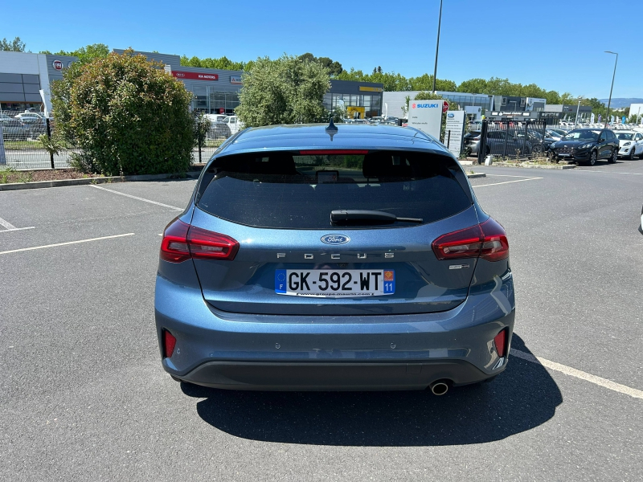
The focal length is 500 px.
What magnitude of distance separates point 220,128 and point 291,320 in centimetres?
1845

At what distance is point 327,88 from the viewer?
77.2 ft

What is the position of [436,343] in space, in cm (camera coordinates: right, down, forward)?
(58, 52, 254)

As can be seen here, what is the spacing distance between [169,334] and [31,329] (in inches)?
84.3

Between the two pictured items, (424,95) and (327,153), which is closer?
(327,153)

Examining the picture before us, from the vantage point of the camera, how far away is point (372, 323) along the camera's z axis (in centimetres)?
252

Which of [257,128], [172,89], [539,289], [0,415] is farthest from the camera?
[172,89]

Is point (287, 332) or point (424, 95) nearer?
point (287, 332)

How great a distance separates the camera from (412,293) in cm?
257

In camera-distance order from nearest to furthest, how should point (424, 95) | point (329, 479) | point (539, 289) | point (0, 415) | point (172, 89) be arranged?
point (329, 479) < point (0, 415) < point (539, 289) < point (172, 89) < point (424, 95)

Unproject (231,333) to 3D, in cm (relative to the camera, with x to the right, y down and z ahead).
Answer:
(-46, 47, 253)

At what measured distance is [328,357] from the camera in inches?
98.6

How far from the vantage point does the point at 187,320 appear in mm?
2607

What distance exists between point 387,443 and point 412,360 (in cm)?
58

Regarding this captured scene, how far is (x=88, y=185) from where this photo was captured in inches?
508

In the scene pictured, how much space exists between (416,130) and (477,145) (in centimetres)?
2365

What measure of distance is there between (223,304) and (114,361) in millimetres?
1566

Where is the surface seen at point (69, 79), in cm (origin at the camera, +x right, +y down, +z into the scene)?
(-715, -459, 1423)

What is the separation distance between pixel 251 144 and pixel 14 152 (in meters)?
15.5

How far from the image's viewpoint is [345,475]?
2.50m

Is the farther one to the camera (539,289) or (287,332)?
(539,289)

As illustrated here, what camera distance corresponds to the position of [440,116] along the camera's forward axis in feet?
70.7

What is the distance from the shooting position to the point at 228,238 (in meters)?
2.57
